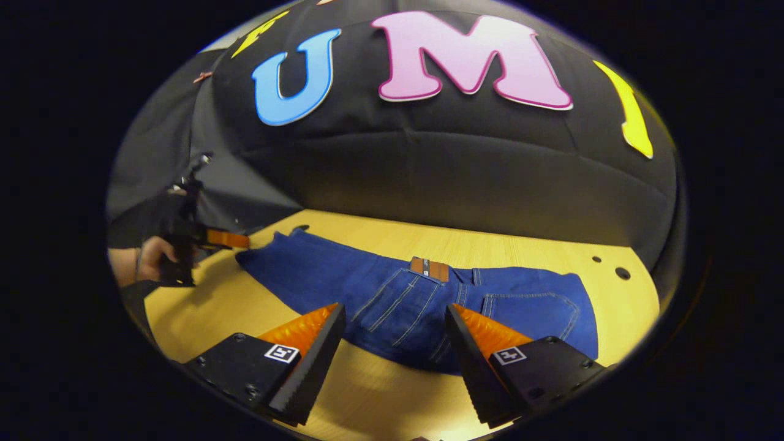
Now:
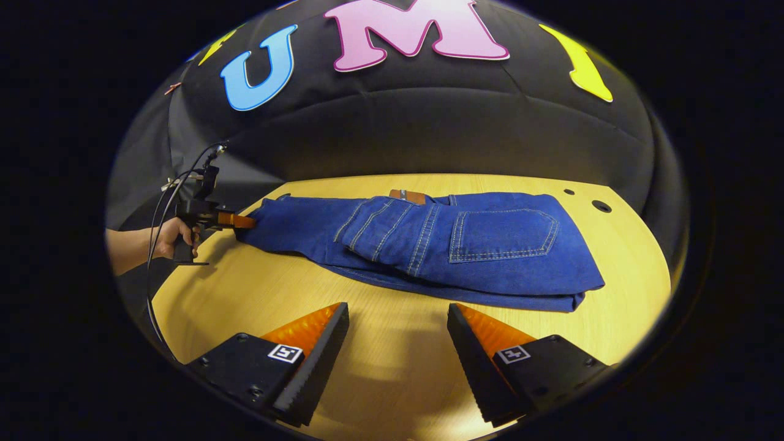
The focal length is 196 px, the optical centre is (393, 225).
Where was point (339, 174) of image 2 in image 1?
[364, 214]
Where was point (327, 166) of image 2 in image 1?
[352, 204]
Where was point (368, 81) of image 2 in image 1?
[415, 118]
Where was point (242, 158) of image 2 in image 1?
[262, 175]
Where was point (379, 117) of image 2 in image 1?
[420, 162]
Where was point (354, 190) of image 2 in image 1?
[376, 240]
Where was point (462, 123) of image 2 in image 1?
[508, 181]
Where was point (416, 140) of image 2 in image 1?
[455, 193]
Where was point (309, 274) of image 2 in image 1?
hidden
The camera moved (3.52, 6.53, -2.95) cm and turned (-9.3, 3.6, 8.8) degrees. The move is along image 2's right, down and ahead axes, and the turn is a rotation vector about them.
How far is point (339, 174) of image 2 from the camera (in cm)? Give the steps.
In image 1: (364, 214)
Lens distortion: too large to triangulate
Estimated depth ≈ 54.3 cm
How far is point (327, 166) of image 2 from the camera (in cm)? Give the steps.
In image 1: (352, 204)
Lens distortion: too large to triangulate
Estimated depth ≈ 52.2 cm
